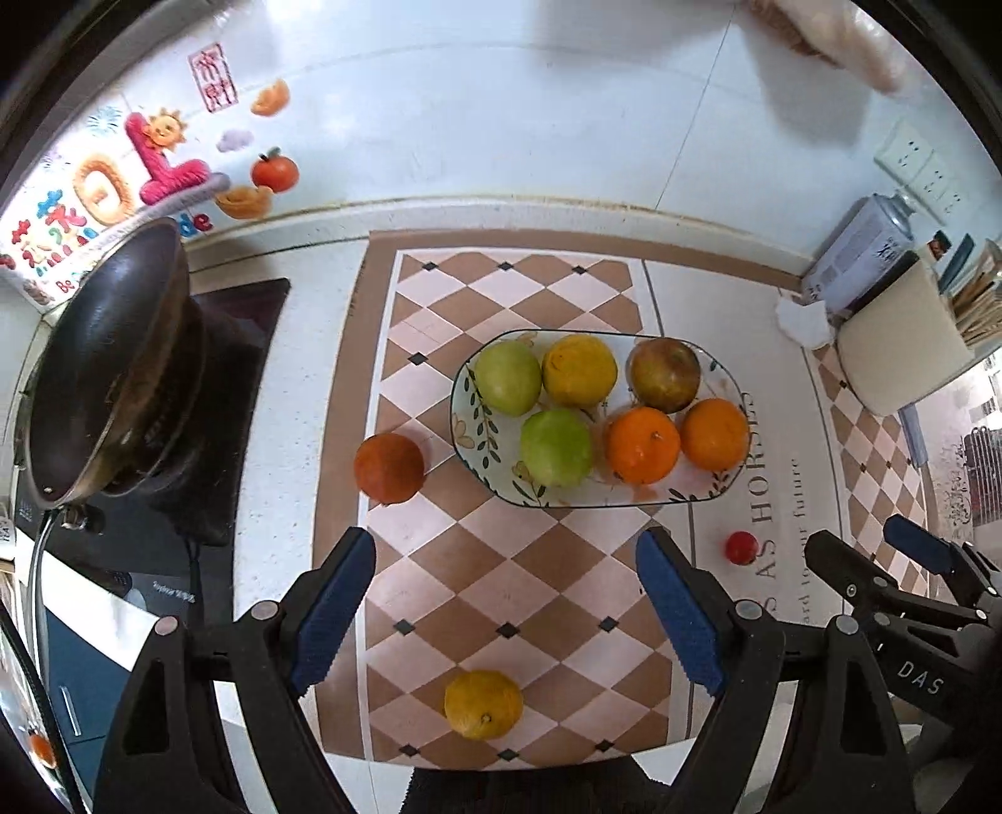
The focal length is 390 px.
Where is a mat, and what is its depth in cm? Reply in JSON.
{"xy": [438, 550], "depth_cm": 30.1}
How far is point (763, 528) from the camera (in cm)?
31.5
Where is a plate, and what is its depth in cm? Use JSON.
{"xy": [466, 432], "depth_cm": 31.5}
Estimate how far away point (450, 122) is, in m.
0.290
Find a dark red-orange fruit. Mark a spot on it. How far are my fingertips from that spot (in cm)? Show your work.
Where the fingertips would meet: pixel (503, 525), depth: about 13.1 cm
Dark red-orange fruit: pixel (388, 466), depth: about 27.2 cm
Ahead = object depth - fingertip depth = 27.2 - 13.1 = 14.1 cm
Right of the fingertips: about -8.4 cm
Down from the fingertips: about -0.4 cm
Distance = sqrt(ahead^2 + right^2 + down^2) = sqrt(14.1^2 + (-8.4)^2 + (-0.4)^2) = 16.4 cm
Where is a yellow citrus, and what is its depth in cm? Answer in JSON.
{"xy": [482, 705], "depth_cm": 21.6}
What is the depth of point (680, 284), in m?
0.412
